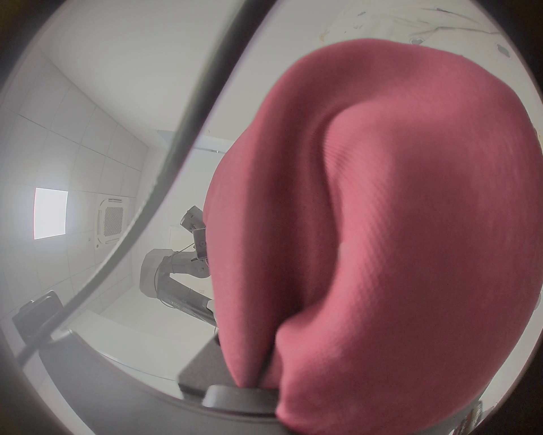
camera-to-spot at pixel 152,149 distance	2.46 m.
